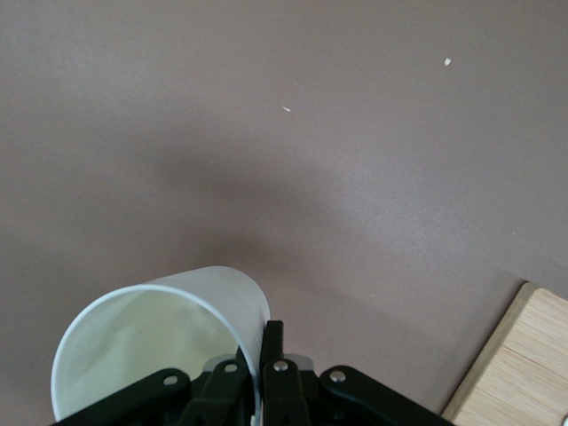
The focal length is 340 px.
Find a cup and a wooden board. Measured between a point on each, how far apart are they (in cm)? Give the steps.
Cup: at (188, 319), depth ~ 20.6 cm
Wooden board: at (516, 385), depth ~ 25.7 cm
Difference in the image plane ~ 24.2 cm
Depth difference = 25.7 - 20.6 = 5.1 cm
Total distance = sqrt(difference in the image plane**2 + depth difference**2) = sqrt(24.2**2 + 5.1**2) = 24.7 cm
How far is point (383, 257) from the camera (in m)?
0.272
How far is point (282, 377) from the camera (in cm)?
11.0
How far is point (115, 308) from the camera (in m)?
0.154
